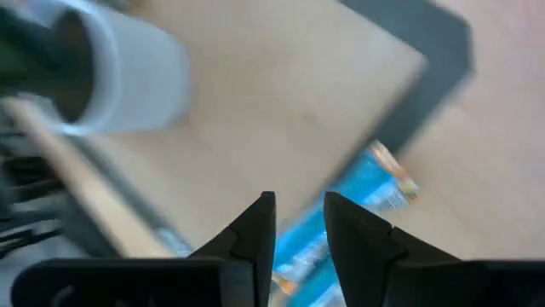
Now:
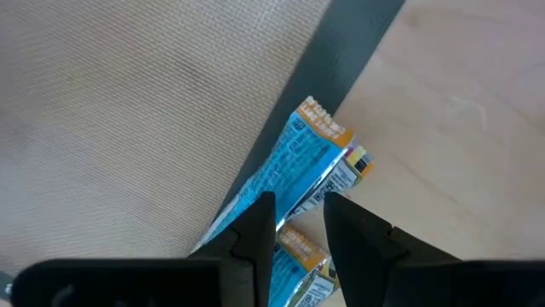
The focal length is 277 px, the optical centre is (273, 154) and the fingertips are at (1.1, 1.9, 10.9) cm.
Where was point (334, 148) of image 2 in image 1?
[392, 178]
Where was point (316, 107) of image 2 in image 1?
[383, 149]
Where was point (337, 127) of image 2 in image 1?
[396, 164]
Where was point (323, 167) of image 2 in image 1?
[382, 190]
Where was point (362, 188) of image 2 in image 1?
[411, 212]
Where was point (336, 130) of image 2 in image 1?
[395, 166]
